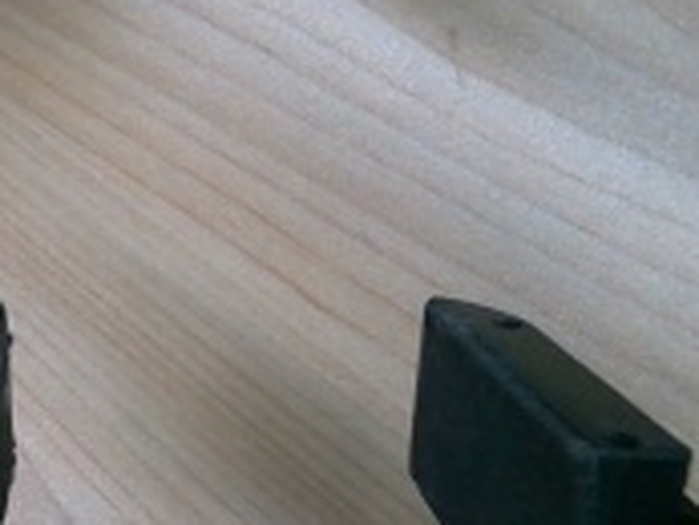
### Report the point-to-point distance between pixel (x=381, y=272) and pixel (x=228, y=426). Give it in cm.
3.4 centimeters

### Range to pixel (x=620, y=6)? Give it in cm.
15.3 centimeters

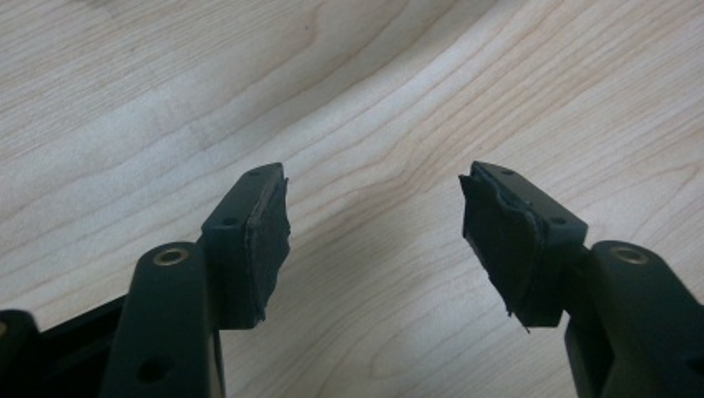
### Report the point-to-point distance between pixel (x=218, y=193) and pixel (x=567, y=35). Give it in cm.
15.2 centimeters

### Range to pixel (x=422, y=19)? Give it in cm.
14.4 centimeters

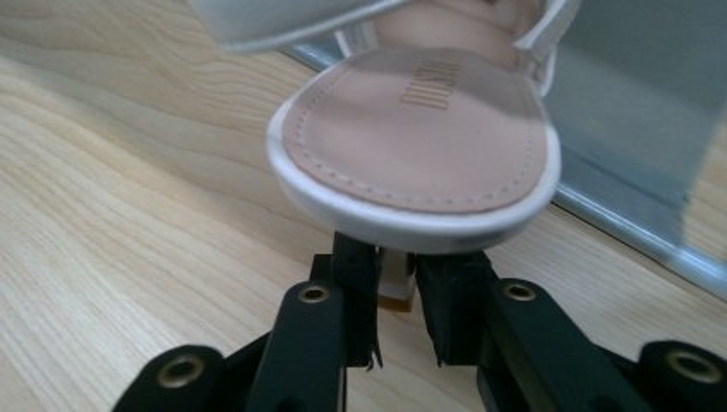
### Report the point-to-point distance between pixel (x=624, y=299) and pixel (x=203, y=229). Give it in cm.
17.5 centimeters

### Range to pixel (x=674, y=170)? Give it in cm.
16.5 centimeters

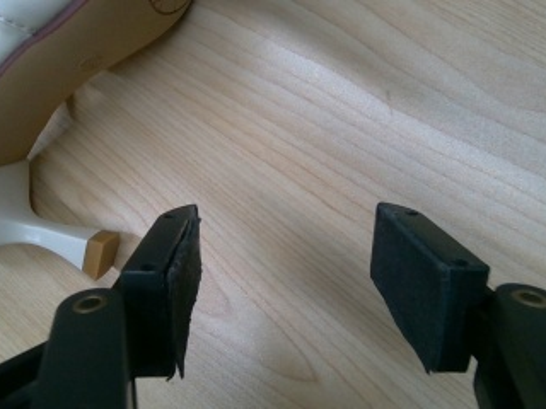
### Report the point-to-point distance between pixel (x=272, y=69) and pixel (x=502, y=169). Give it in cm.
9.4 centimeters

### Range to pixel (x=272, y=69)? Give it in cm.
15.0 centimeters

